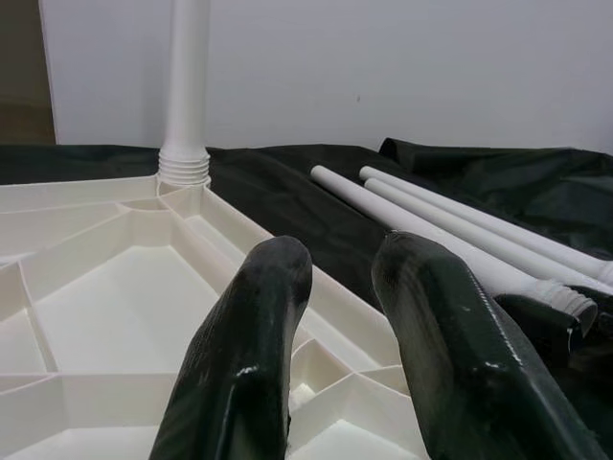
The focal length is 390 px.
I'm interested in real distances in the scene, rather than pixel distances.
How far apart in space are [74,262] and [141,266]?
4.3 cm

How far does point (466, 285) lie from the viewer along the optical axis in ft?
0.225

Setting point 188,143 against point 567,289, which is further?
point 188,143

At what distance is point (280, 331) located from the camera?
0.212 feet

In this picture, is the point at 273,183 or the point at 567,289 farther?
the point at 273,183

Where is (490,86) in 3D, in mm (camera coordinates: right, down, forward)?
(398, -316, 859)

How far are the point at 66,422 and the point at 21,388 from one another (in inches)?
0.95

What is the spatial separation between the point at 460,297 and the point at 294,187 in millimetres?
440

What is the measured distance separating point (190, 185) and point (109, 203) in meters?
0.085

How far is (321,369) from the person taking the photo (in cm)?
20.5

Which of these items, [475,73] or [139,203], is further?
[475,73]

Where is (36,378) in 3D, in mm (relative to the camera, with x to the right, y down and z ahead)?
(-119, 64, 164)

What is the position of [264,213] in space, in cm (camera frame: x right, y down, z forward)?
(-5.0, -1.6, 40.8)

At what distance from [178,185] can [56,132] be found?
26.8cm

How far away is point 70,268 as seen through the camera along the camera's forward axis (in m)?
0.258

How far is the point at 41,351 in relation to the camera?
19.3 centimetres

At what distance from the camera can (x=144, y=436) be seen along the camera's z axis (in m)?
0.171

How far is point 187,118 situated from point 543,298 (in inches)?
13.72

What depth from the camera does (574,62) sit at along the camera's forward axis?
0.834 meters

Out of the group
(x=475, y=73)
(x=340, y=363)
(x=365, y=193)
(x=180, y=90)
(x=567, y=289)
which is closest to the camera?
(x=340, y=363)

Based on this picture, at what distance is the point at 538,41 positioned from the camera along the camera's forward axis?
0.826 metres

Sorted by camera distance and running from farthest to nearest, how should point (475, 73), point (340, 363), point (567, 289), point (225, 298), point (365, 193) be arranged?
point (475, 73) > point (365, 193) > point (567, 289) > point (340, 363) > point (225, 298)

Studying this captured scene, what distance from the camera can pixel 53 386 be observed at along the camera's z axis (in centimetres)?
16.7
